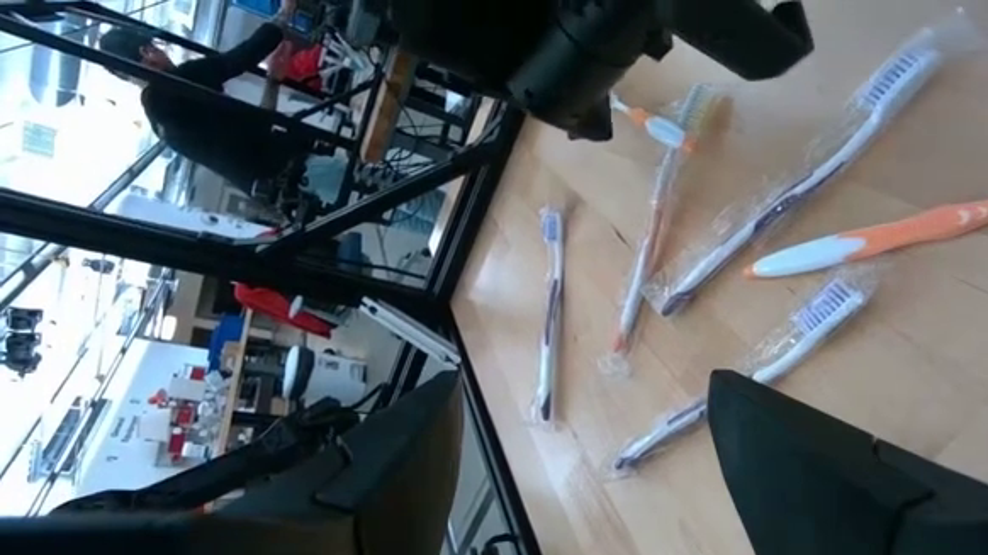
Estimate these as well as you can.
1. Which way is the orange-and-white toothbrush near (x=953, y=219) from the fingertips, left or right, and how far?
15.0 centimetres to the right, roughly.
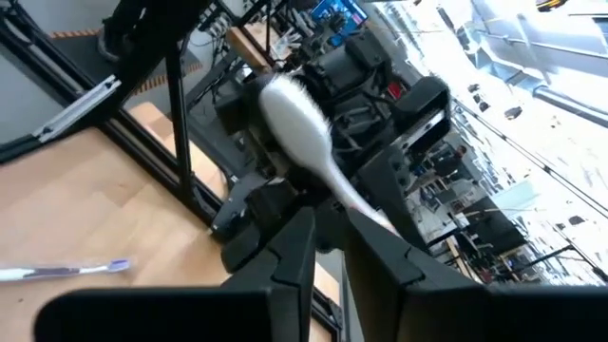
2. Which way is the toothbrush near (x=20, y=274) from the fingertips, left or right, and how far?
34.0 centimetres to the left, roughly.
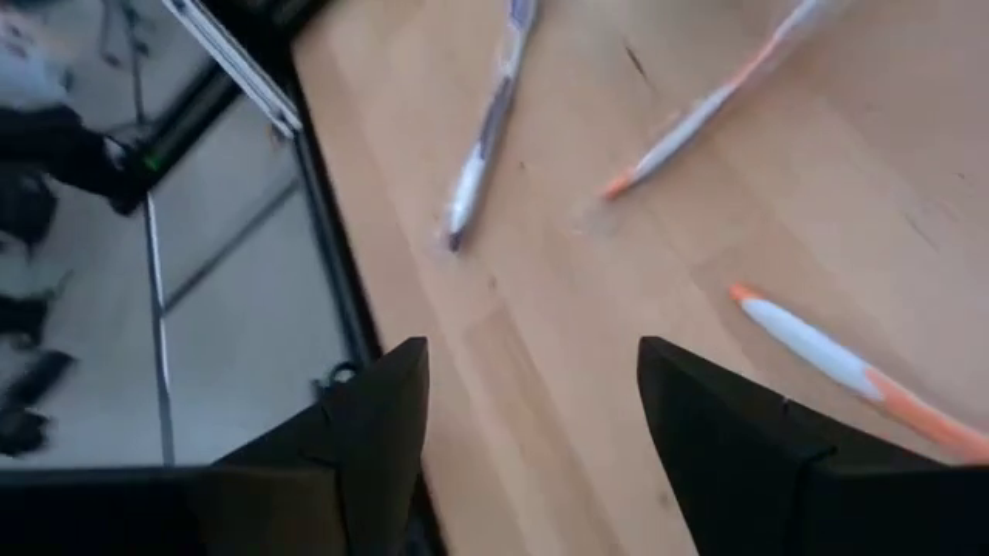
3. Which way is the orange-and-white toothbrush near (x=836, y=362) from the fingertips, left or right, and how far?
13.0 centimetres to the right, roughly.
